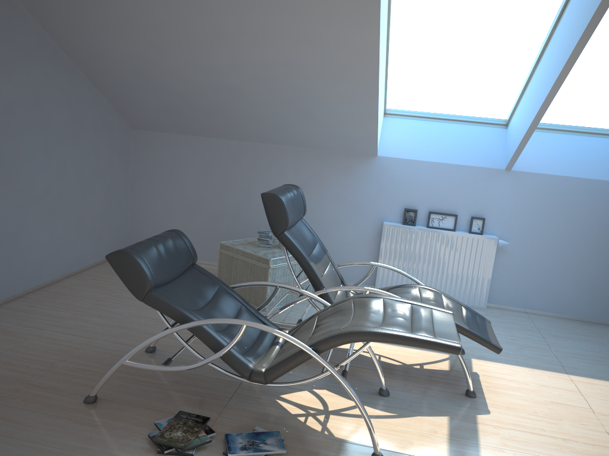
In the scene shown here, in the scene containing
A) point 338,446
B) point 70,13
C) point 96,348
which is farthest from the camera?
point 70,13

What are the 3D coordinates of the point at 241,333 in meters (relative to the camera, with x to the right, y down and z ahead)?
(-0.34, 0.58, 2.88)

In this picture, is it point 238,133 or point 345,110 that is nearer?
point 345,110

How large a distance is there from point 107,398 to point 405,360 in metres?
2.22

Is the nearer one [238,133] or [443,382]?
[443,382]

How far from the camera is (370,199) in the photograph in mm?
5817

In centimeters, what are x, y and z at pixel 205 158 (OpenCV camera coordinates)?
(-115, -80, 610)

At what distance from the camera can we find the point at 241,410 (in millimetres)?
3222

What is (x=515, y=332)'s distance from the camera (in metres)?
5.05

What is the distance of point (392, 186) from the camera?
575cm

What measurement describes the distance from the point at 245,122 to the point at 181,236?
2.26 m

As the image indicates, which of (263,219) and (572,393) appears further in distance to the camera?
(263,219)

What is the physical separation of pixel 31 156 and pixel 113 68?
1.11 m

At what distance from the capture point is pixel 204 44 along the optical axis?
4.32 meters

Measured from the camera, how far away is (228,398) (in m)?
3.34

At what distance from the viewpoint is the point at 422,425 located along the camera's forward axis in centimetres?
326

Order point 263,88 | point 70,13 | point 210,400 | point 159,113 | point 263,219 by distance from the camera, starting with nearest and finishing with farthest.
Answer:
point 210,400, point 70,13, point 263,88, point 159,113, point 263,219

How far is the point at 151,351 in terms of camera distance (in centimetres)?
386

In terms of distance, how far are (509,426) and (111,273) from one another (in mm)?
4126

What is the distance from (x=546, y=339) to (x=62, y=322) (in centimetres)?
429

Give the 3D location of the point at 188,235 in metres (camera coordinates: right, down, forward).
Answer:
(-1.38, 0.09, 6.30)

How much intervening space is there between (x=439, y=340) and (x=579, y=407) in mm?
1665

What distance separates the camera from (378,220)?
5.84m
